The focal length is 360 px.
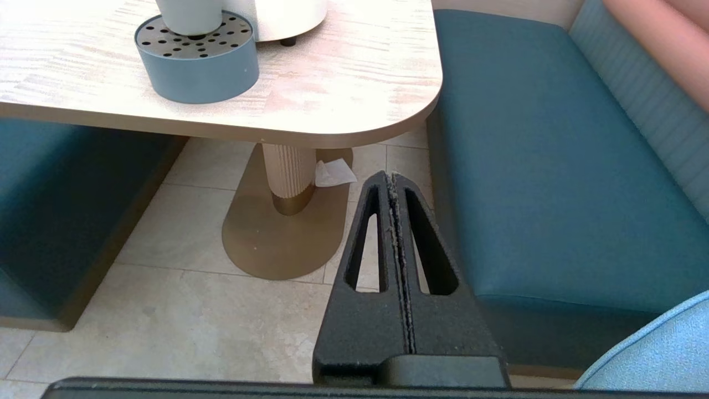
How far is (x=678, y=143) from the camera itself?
769mm

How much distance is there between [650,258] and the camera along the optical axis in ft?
2.084

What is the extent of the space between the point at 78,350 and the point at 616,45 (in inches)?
64.43

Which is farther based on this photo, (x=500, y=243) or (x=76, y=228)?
(x=76, y=228)

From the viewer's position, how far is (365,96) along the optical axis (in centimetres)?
40.5

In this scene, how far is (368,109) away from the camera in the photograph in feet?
1.271

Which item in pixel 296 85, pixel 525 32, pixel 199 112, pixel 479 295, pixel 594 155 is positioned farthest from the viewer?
pixel 525 32

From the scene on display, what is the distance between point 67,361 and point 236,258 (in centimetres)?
45.1

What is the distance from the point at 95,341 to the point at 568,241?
1.096m

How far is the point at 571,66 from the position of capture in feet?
3.518

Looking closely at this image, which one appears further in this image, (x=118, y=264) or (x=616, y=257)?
(x=118, y=264)

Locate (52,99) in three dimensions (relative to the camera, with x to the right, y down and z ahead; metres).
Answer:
(-0.315, -0.103, 0.370)

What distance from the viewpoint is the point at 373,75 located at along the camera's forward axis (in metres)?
0.435

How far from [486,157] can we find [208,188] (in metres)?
0.906

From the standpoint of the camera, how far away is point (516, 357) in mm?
786

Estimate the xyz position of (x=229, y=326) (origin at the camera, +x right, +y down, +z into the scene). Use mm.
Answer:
(-328, 333, 927)

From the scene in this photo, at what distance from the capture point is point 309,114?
37.7cm

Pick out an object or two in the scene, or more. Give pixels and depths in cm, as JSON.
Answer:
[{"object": "table pedestal", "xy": [288, 172], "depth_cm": 103.2}, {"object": "tray", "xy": [197, 61], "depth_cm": 34.7}]
